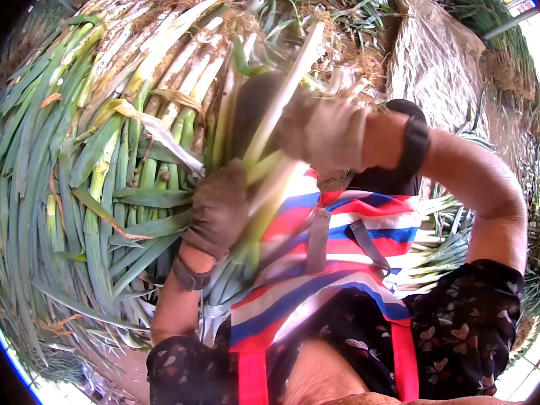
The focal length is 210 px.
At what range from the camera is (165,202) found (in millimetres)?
314

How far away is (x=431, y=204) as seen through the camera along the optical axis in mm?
782

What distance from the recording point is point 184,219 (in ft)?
0.999

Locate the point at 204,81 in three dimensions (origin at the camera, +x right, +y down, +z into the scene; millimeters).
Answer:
(-132, -235, 340)

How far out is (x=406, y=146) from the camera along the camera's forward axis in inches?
6.62

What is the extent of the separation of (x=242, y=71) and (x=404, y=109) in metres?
0.340

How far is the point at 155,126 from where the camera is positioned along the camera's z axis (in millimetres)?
282

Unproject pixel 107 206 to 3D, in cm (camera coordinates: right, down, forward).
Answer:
(-26.5, 0.8, 26.1)

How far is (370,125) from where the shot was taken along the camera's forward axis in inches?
7.12

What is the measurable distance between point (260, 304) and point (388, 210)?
275 millimetres

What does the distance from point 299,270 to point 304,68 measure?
333mm

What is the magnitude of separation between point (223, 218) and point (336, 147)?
0.534 ft

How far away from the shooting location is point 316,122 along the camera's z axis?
196 mm

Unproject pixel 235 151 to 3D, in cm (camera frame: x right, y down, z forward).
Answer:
(-7.2, -10.3, 41.2)

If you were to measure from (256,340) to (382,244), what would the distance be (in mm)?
277

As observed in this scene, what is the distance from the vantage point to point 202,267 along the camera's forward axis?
10.01 inches

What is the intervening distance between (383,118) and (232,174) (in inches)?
8.47

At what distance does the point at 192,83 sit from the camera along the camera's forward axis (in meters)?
0.326
